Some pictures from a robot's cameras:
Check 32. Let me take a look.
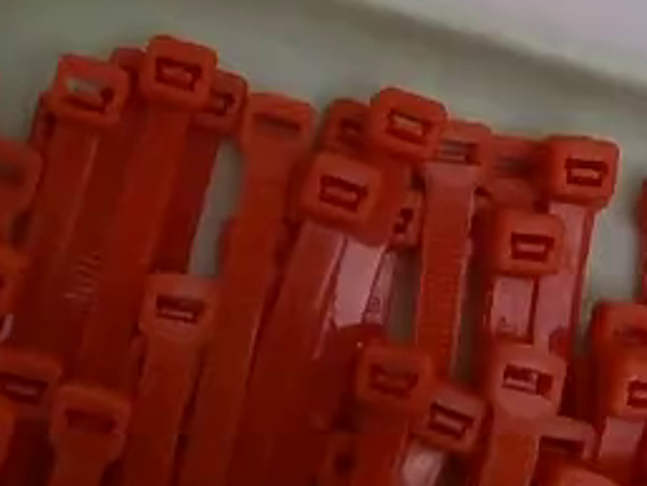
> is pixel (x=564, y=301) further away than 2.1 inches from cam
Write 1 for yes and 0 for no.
1
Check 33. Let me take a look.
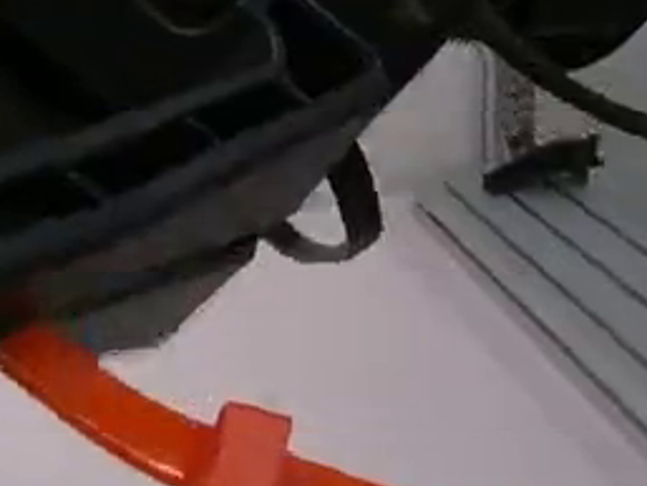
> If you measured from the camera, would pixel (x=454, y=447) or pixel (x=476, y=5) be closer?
Between pixel (x=454, y=447) and pixel (x=476, y=5), the one more in the foreground is pixel (x=476, y=5).
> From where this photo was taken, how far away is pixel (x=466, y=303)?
Pixel (x=466, y=303) lies at roughly 30.1 inches from the camera.
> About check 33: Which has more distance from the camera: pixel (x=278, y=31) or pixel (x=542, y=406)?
Looking at pixel (x=542, y=406) and pixel (x=278, y=31), the one further back is pixel (x=542, y=406).
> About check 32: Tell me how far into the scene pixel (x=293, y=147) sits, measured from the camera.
Pixel (x=293, y=147) sits 5.0 inches from the camera.
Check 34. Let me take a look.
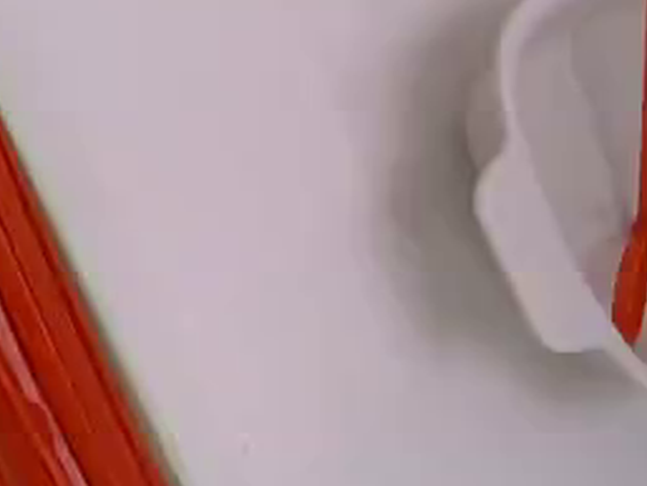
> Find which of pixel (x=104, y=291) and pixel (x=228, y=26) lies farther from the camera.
Of pixel (x=104, y=291) and pixel (x=228, y=26), the more remote from the camera is pixel (x=228, y=26).
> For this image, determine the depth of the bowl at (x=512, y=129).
The range from the camera to the bowl at (x=512, y=129) is 11.4 inches.
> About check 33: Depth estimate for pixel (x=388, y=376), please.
The camera is separated from pixel (x=388, y=376) by 26.8 inches.
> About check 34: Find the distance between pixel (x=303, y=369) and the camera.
The distance between the lens and pixel (x=303, y=369) is 11.1 inches.
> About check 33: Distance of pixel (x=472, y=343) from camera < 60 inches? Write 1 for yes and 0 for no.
1
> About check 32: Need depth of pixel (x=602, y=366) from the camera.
Along the camera's viewing axis, pixel (x=602, y=366) is 5.2 inches out.
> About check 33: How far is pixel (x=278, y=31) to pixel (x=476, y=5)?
The distance from pixel (x=278, y=31) to pixel (x=476, y=5) is 1.1 inches.
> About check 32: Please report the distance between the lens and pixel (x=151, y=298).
The distance from the camera to pixel (x=151, y=298) is 4.8 inches.
